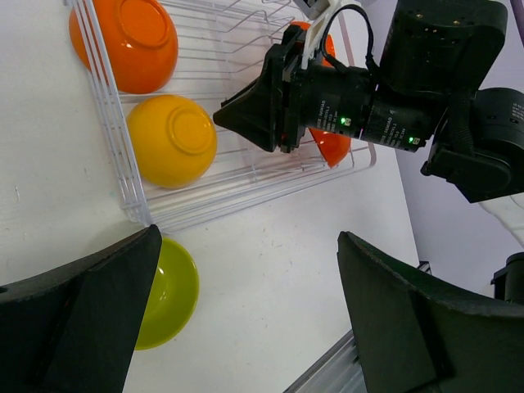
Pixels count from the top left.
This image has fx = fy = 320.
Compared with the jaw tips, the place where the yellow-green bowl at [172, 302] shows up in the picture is lower.
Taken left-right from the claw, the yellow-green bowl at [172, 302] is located 9.8 cm left.
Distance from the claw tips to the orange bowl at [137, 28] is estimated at 28.8 cm.
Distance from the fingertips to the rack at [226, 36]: 44.5 cm.
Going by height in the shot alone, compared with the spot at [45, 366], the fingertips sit higher.
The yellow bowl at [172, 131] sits 22.9 cm from the gripper's fingertips.
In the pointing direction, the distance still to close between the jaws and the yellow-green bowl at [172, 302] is 6.1 cm.
